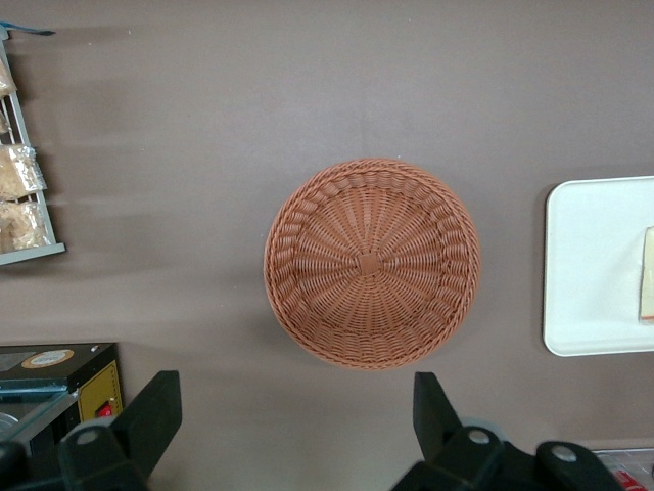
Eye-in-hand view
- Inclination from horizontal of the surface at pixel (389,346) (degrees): 49
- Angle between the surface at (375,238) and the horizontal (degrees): 1
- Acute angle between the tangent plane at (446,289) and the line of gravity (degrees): 40
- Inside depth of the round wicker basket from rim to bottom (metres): 0.046
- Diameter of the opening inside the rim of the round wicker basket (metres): 0.275
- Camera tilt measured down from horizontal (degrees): 82
